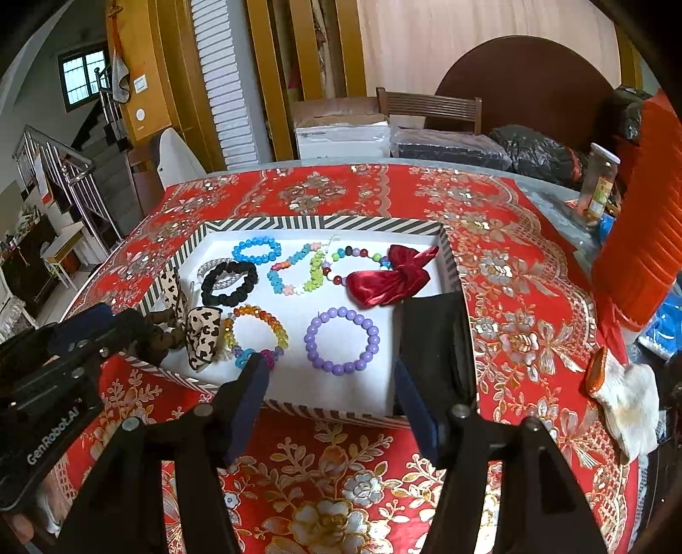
From the look of it, the black pouch at pixel (439, 337) is 7 inches from the camera.
Of the striped-rim white tray at pixel (316, 224) and the spot at (269, 459), the more remote from the camera is the striped-rim white tray at pixel (316, 224).
The 3D distance between the striped-rim white tray at pixel (316, 224) and the black pouch at pixel (439, 337) comes to 8 inches.
Between the spot at (432, 87) and the spot at (410, 209), the object deeper in the scene is the spot at (432, 87).
The spot at (322, 87) appears at a camera distance of 32 inches.
From the lens, the spot at (370, 292) is about 10 inches away.
The spot at (324, 92) sits 33 inches from the camera.
The scene depth at the spot at (189, 296) is 11 inches.
